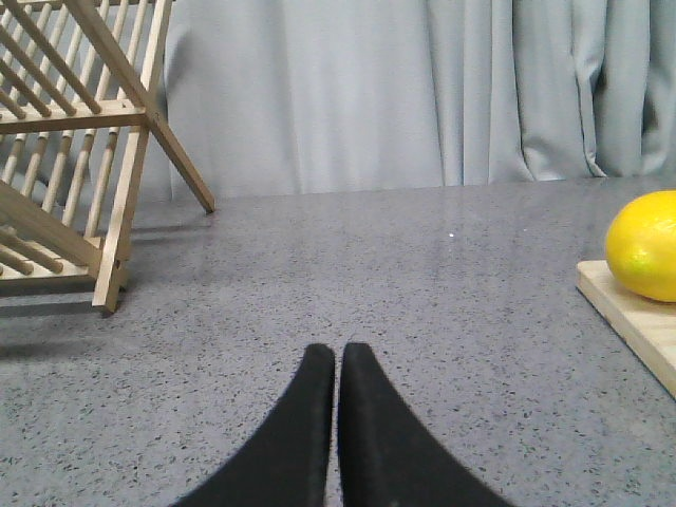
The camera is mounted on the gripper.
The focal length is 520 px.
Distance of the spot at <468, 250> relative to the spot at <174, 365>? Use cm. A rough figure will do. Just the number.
27

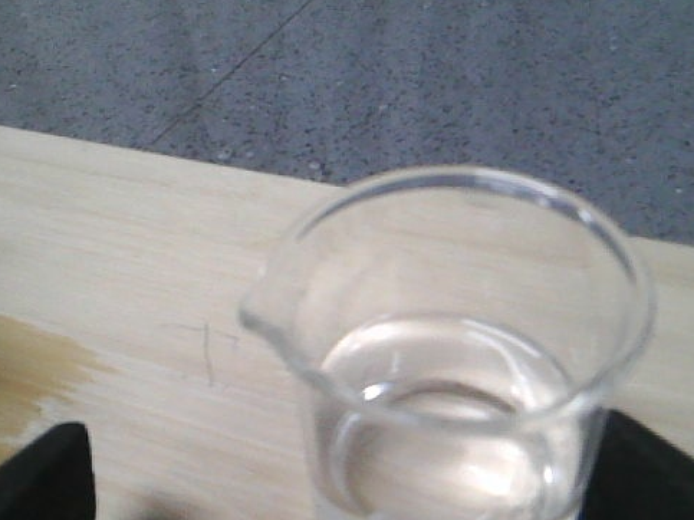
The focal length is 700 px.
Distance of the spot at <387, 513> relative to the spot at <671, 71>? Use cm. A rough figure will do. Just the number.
26

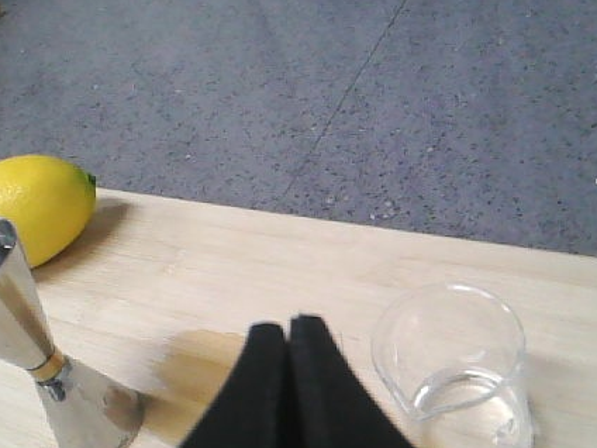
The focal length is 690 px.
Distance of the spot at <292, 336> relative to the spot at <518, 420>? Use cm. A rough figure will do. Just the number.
16

